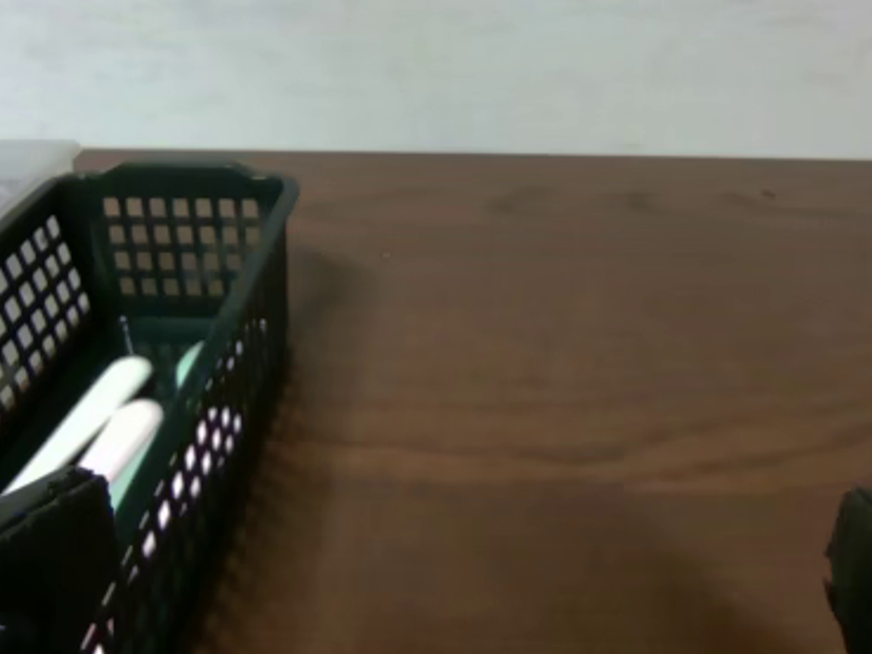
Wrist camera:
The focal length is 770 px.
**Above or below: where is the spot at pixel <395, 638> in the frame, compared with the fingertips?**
In the frame, the spot at pixel <395, 638> is below the fingertips.

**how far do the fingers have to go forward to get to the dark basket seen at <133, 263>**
About 28.9 centimeters, forward only.

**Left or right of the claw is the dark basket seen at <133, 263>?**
That's left.

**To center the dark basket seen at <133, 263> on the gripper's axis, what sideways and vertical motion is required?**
Move 17.5 centimeters to the left and 9.6 centimeters down.

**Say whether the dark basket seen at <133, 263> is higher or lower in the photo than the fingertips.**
In the photo, the dark basket seen at <133, 263> appears higher than the fingertips.

